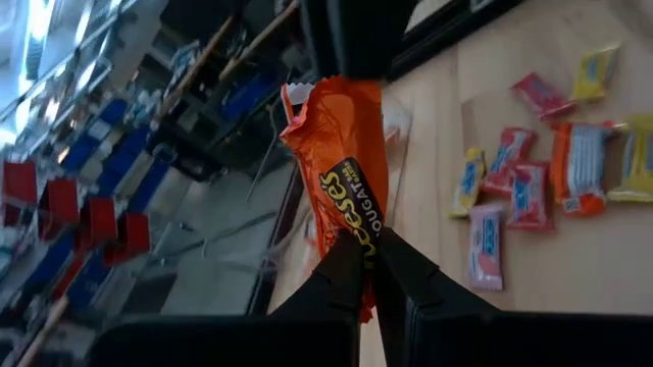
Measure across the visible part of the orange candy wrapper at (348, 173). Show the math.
Actual size: about 2.7 cm
Edge pixels: (303, 177), (387, 170)
Size in pixels = sqrt((387 - 303)^2 + (177 - 170)^2) = 84 px
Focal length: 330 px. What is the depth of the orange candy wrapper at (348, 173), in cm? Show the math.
Depth = focal length * actual size / size in pixels = 330 * 2.7 / 84 = 10.6 cm
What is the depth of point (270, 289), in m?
0.404
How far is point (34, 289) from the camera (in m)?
2.849
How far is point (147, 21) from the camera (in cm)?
424.6
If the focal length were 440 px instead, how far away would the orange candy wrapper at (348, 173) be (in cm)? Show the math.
Depth = focal length * actual size / size in pixels = 440 * 2.7 / 84 = 14.1 cm
